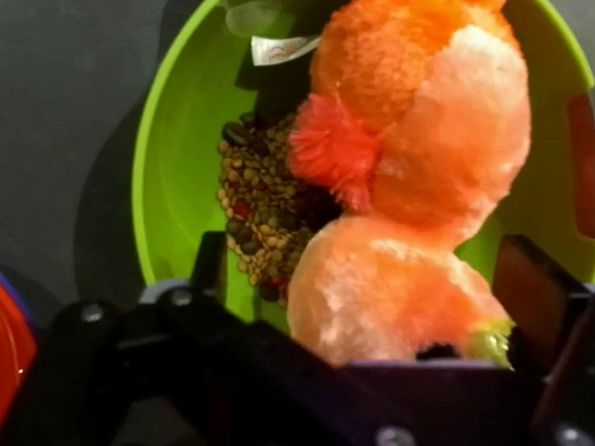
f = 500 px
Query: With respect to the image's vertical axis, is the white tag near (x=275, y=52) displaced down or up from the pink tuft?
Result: up
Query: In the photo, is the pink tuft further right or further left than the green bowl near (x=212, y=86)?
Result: right
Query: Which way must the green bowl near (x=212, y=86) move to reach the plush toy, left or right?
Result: right
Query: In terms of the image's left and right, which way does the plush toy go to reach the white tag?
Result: left
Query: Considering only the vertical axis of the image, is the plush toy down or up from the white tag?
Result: down
